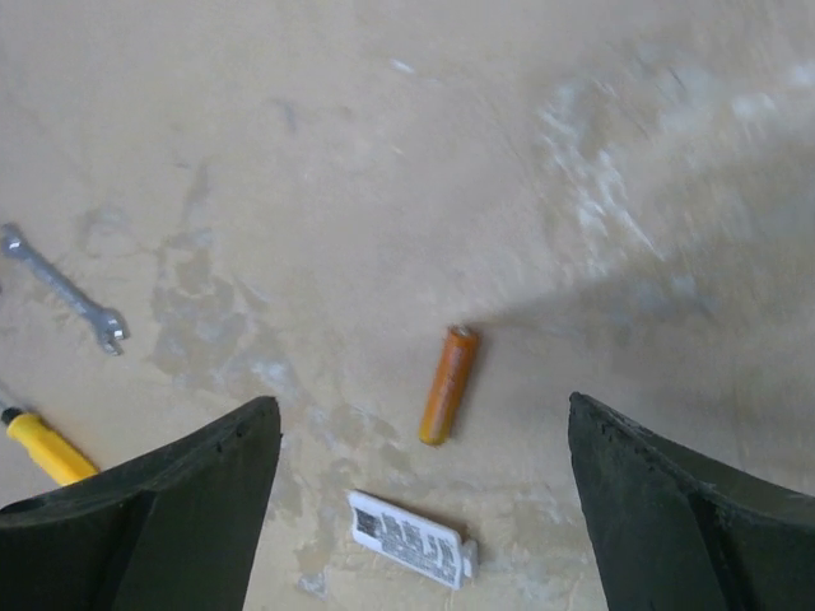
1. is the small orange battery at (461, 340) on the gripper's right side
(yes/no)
Yes
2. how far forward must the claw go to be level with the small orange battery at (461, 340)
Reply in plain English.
Something like 3.6 cm.
